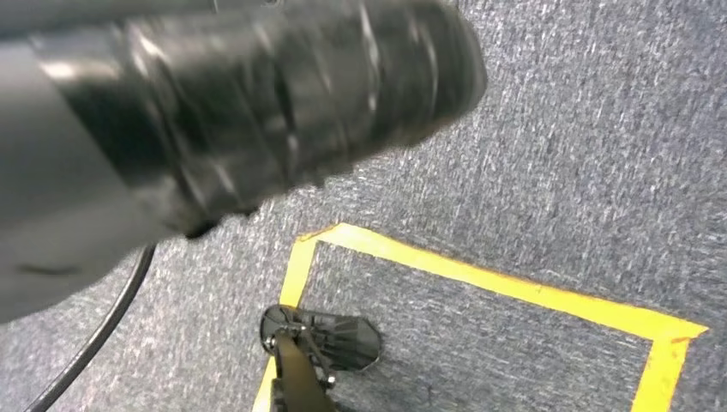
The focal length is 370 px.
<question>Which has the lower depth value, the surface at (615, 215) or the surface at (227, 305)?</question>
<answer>surface at (615, 215)</answer>
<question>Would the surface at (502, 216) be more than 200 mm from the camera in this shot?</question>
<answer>yes</answer>
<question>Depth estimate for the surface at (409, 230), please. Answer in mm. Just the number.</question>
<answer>511</answer>
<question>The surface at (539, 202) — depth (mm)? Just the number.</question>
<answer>486</answer>
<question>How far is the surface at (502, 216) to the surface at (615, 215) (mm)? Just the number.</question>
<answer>142</answer>
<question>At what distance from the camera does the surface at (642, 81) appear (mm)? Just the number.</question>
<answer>465</answer>
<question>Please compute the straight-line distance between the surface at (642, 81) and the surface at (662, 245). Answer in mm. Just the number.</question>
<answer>210</answer>
